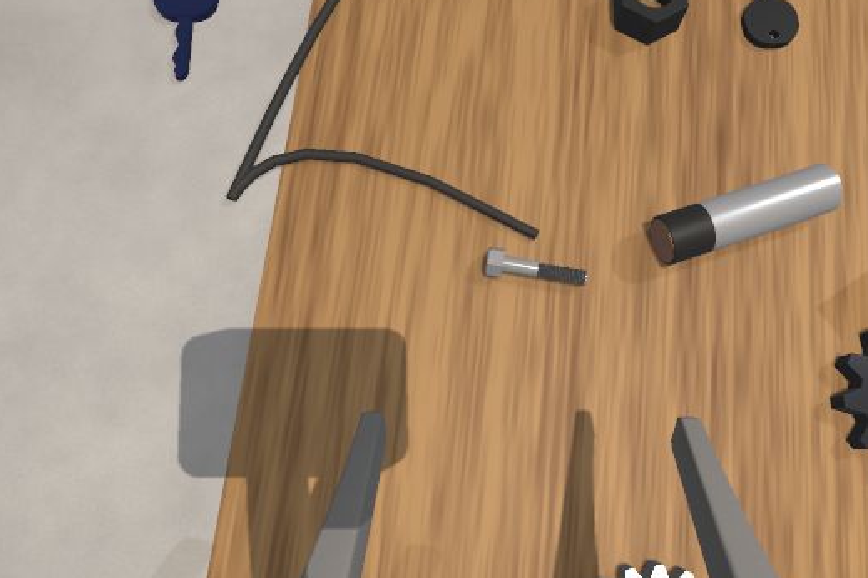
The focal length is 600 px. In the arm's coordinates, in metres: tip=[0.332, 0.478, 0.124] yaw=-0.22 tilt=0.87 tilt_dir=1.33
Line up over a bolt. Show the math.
Bolt: pixel (531, 268)
Where the gripper would land if lowered vertically: (512, 435)
Offset right in the picture ≈ 0.006 m
Offset up in the picture ≈ 0.058 m
Picture right, in the arm's axes = (cos(yaw), sin(yaw)) = (cos(-0.22), sin(-0.22)) = (0.976, -0.218)
Picture up, in the arm's axes = (-sin(yaw), cos(yaw)) = (0.218, 0.976)
Move = offset right × picture right + offset up × picture up = 0.006 × (0.976, -0.218) + 0.058 × (0.218, 0.976) = (0.019, 0.055) m
Target = tip + move = (0.332, 0.478) + (0.019, 0.055) = (0.351, 0.533) m
Length of the move = √(0.019² + 0.055²) = 0.058 m
Lined up to begin with (within 0.02 m)? 0.058 ≥ 0.02, so no
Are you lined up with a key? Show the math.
Key: pixel (766, 4)
Where the gripper would land if lowered vertically: (512, 435)
Offset right in the picture ≈ 0.102 m
Offset up in the picture ≈ 0.172 m
Picture right, in the arm's axes = (cos(yaw), sin(yaw)) = (cos(-0.22), sin(-0.22)) = (0.976, -0.218)
Picture up, in the arm's axes = (-sin(yaw), cos(yaw)) = (0.218, 0.976)
Move = offset right × picture right + offset up × picture up = 0.102 × (0.976, -0.218) + 0.172 × (0.218, 0.976) = (0.137, 0.146) m
Target = tip + move = (0.332, 0.478) + (0.137, 0.146) = (0.469, 0.624) m
Length of the move = √(0.137² + 0.146²) = 0.200 m
Lined up (within 0.02 m)? 0.200 ≥ 0.02, so no
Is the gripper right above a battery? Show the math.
Battery: pixel (745, 212)
Where the gripper would land if lowered vertically: (512, 435)
Offset right in the picture ≈ 0.079 m
Offset up in the picture ≈ 0.076 m
Picture right, in the arm's axes = (cos(yaw), sin(yaw)) = (cos(-0.22), sin(-0.22)) = (0.976, -0.218)
Picture up, in the arm's axes = (-sin(yaw), cos(yaw)) = (0.218, 0.976)
Move = offset right × picture right + offset up × picture up = 0.079 × (0.976, -0.218) + 0.076 × (0.218, 0.976) = (0.094, 0.057) m
Target = tip + move = (0.332, 0.478) + (0.094, 0.057) = (0.426, 0.535) m
Length of the move = √(0.094² + 0.057²) = 0.110 m
Lined up (within 0.02 m)? 0.110 ≥ 0.02, so no
